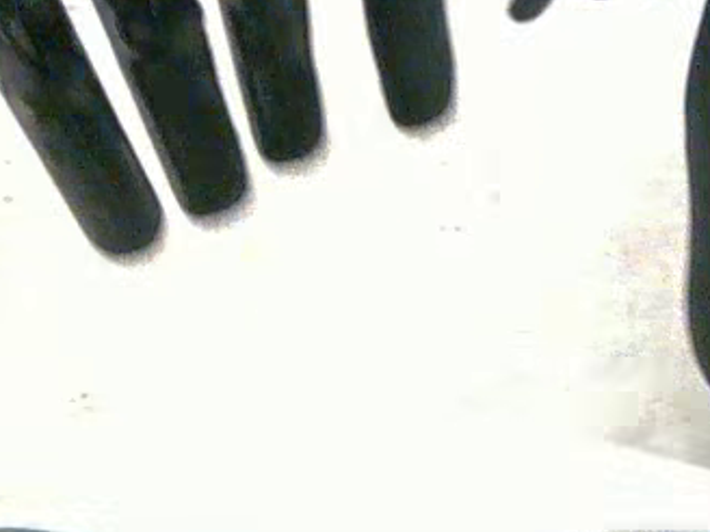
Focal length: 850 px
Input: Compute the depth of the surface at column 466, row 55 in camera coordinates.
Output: Looks like 0.961 metres.
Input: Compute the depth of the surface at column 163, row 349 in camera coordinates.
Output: Looks like 0.759 metres.
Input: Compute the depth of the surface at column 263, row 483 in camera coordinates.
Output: Looks like 0.723 metres.
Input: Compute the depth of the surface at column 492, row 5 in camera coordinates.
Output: Looks like 0.979 metres.
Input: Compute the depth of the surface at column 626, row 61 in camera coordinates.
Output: Looks like 1.141 metres.
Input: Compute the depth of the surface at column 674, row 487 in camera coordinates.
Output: Looks like 0.703 metres.
